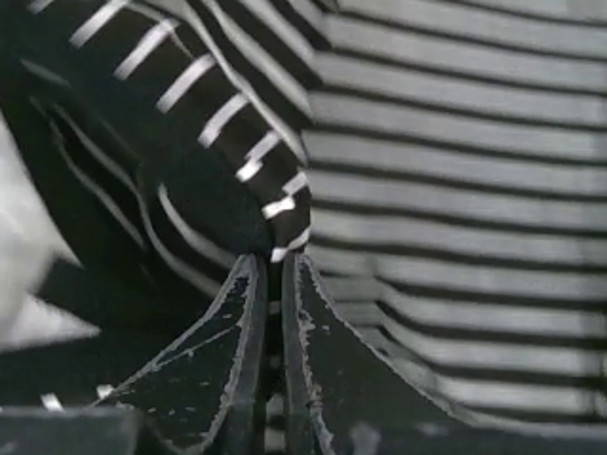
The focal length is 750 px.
(1) What distance is point x=316, y=309 from the camera at? No need to be exact.
Solution: About 11 centimetres.
(2) the depth at point x=233, y=235? No need to be exact.
Solution: About 15 centimetres.
(3) Range to point x=170, y=130? No need to be exact.
Solution: About 15 centimetres.
(4) How far back from point x=78, y=374 is point x=389, y=235 along the optical axis? No need to be exact.
Solution: About 4 centimetres.
